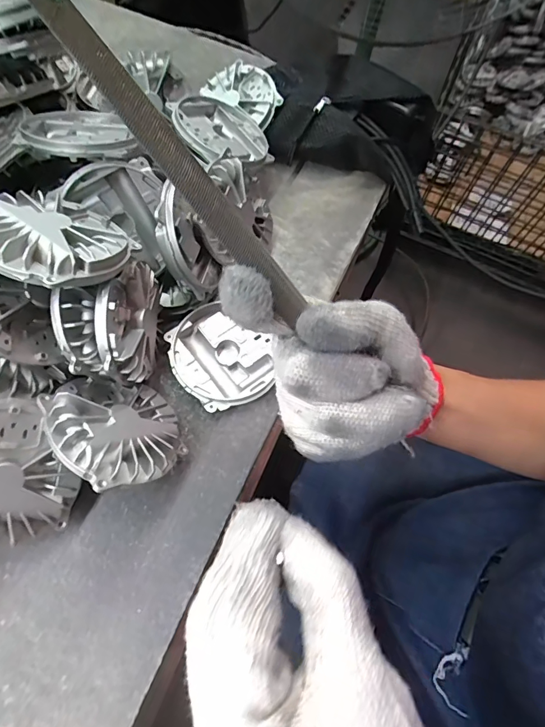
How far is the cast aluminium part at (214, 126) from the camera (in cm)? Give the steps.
Opposite edges: (174, 127), (264, 133)
True size ~ 10.1 cm
Apparent size = sqrt((264 - 174)**2 + (133 - 127)**2) = 90 px
Focal length ~ 430 px
Distance from the camera = focal length * true size / apparent size = 430 * 10.1 / 90 = 48.3 cm
